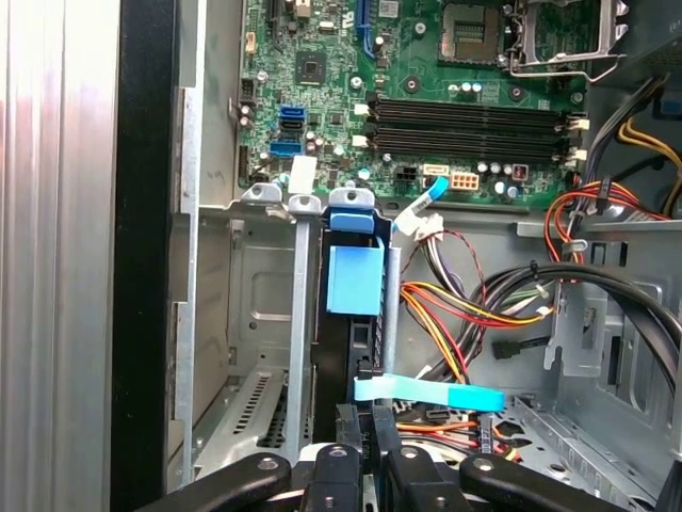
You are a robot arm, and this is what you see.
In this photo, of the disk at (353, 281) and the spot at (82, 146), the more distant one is the spot at (82, 146).
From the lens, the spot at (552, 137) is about 29.4 cm away.
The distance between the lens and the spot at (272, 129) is 29.3 cm.
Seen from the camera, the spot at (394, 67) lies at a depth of 29.4 cm.
